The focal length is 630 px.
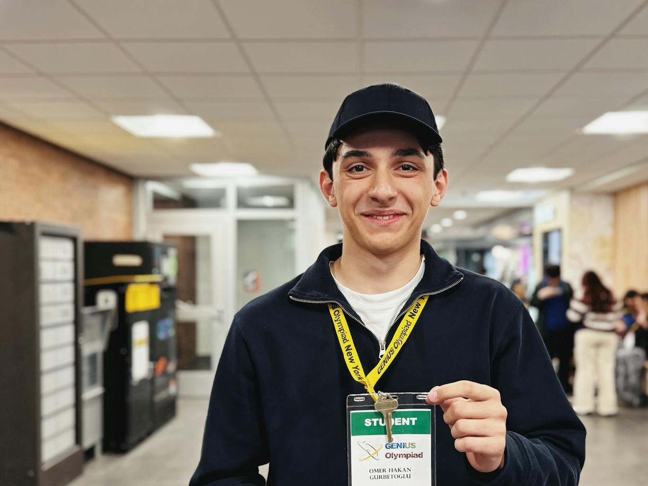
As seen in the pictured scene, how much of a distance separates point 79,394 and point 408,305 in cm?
456

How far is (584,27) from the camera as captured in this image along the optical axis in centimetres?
331

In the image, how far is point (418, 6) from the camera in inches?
122

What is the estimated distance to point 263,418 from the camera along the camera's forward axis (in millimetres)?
1232

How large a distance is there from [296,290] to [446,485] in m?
0.46

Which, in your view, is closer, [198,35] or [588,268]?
[198,35]

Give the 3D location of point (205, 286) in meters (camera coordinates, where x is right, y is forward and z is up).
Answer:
(-1.60, 8.65, -0.60)

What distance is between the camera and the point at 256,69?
407 centimetres

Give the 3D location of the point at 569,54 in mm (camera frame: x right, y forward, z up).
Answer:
(1437, 3718, 1097)

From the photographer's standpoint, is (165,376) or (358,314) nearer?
(358,314)

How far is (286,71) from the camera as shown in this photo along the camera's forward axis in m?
4.11

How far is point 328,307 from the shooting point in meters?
1.23

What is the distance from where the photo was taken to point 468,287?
4.11 ft

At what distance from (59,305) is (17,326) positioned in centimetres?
45

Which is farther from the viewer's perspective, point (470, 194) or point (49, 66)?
point (470, 194)

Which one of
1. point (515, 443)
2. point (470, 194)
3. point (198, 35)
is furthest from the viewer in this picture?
point (470, 194)

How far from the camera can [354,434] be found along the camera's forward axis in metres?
1.02

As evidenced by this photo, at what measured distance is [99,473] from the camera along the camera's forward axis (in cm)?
522

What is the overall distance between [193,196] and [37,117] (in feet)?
12.4

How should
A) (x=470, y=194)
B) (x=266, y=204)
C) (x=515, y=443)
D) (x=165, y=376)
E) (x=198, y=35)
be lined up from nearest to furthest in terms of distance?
(x=515, y=443) → (x=198, y=35) → (x=165, y=376) → (x=266, y=204) → (x=470, y=194)

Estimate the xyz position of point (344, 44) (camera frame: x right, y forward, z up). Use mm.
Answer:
(121, 3602, 1102)

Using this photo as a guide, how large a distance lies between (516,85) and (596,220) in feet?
20.2

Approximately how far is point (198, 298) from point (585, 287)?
4925 mm
